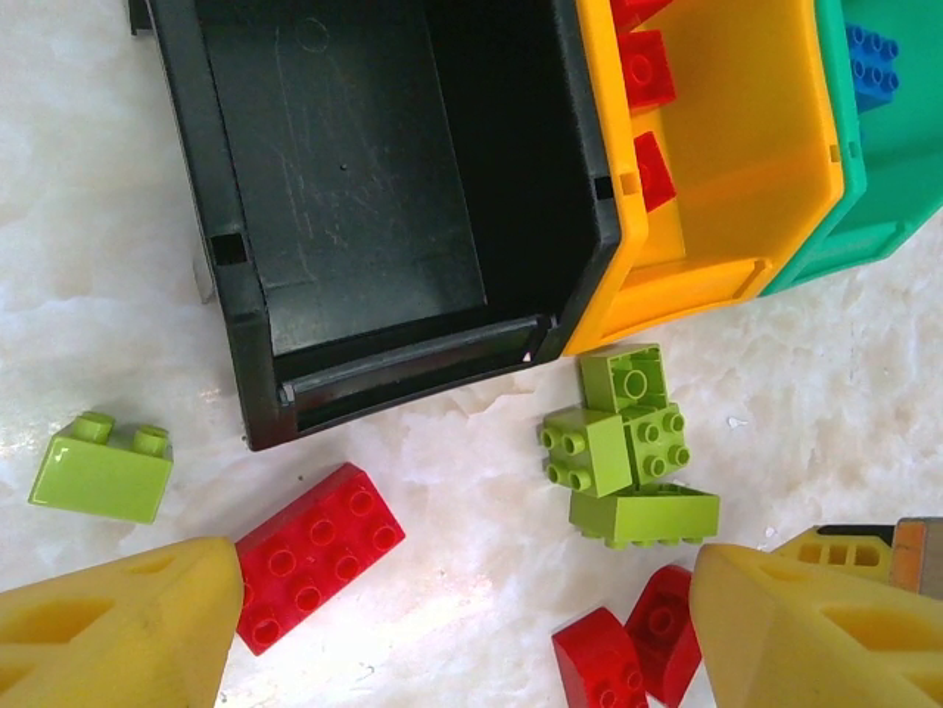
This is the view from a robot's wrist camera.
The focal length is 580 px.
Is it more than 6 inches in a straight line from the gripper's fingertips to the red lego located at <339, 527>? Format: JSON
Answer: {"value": false}
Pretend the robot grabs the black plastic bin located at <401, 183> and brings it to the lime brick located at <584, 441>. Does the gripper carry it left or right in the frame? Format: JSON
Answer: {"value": "right"}
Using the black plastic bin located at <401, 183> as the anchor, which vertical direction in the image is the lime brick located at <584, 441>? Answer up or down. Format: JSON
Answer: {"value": "down"}
